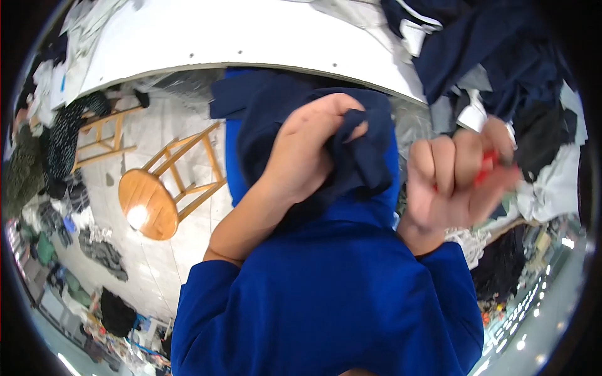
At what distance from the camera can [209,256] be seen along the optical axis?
28.5 centimetres

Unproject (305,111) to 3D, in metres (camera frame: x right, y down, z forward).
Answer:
(0.007, -0.066, 0.155)

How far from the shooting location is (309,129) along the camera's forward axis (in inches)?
5.86

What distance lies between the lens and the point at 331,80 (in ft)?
1.087

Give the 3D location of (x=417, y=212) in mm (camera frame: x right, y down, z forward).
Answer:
(112, 22, 154)

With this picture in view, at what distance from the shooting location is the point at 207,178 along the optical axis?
1145mm

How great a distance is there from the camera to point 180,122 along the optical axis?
934 millimetres

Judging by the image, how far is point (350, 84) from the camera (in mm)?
335

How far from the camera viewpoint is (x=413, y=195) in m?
0.155

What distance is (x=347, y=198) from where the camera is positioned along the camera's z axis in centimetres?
31.9

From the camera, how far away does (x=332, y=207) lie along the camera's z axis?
0.309m
